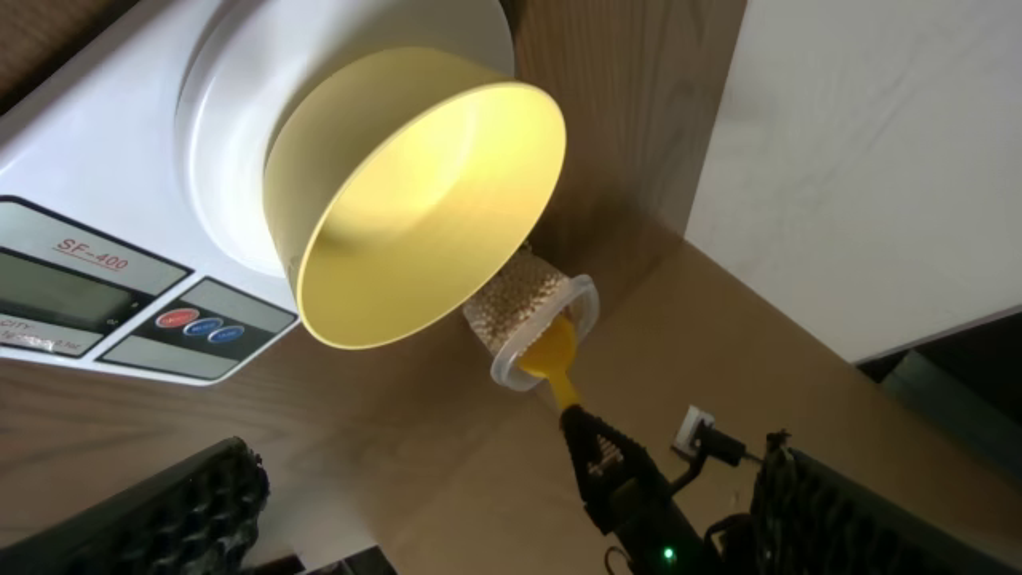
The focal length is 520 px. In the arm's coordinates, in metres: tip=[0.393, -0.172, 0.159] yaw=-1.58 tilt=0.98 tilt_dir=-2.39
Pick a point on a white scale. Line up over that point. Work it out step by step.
White scale: pixel (147, 293)
Where the gripper would land: (131, 77)
Offset right in the picture ≈ -0.044 m (measured parallel to the ground, though from here the point appears right of the landing spot)
Offset up in the picture ≈ -0.077 m
Picture right, in the arm's axes = (cos(yaw), sin(yaw)) = (cos(-1.58), sin(-1.58)) = (-0.009, -1.000)
Picture up, in the arm's axes = (-sin(yaw), cos(yaw)) = (1.000, -0.009)
Move = offset right × picture right + offset up × picture up = -0.044 × (-0.009, -1.000) + (-0.077) × (1.000, -0.009) = (-0.077, 0.045) m
New position = tip + move = (0.393, -0.172) + (-0.077, 0.045) = (0.316, -0.127) m
Distance to move = √((-0.077)² + 0.045²) = 0.089 m
Already lined up (within 0.02 m)? 0.089 ≥ 0.02, so no
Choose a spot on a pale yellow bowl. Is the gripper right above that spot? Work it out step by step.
Pale yellow bowl: pixel (417, 154)
Where the gripper would land: (131, 77)
Offset right in the picture ≈ 0.069 m
Offset up in the picture ≈ -0.067 m
Picture right, in the arm's axes = (cos(yaw), sin(yaw)) = (cos(-1.58), sin(-1.58)) = (-0.009, -1.000)
Picture up, in the arm's axes = (-sin(yaw), cos(yaw)) = (1.000, -0.009)
Move = offset right × picture right + offset up × picture up = 0.069 × (-0.009, -1.000) + (-0.067) × (1.000, -0.009) = (-0.068, -0.068) m
New position = tip + move = (0.393, -0.172) + (-0.068, -0.068) = (0.325, -0.240) m
Distance to move = √((-0.068)² + (-0.068)²) = 0.096 m
Lined up (within 0.02 m)? 0.096 ≥ 0.02, so no
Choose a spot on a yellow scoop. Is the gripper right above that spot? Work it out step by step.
Yellow scoop: pixel (545, 361)
Where the gripper would land: (131, 77)
Offset right in the picture ≈ 0.126 m
Offset up in the picture ≈ -0.363 m
Picture right, in the arm's axes = (cos(yaw), sin(yaw)) = (cos(-1.58), sin(-1.58)) = (-0.009, -1.000)
Picture up, in the arm's axes = (-sin(yaw), cos(yaw)) = (1.000, -0.009)
Move = offset right × picture right + offset up × picture up = 0.126 × (-0.009, -1.000) + (-0.363) × (1.000, -0.009) = (-0.364, -0.123) m
New position = tip + move = (0.393, -0.172) + (-0.364, -0.123) = (0.029, -0.295) m
Distance to move = √((-0.364)² + (-0.123)²) = 0.384 m
Lined up (within 0.02 m)? 0.384 ≥ 0.02, so no
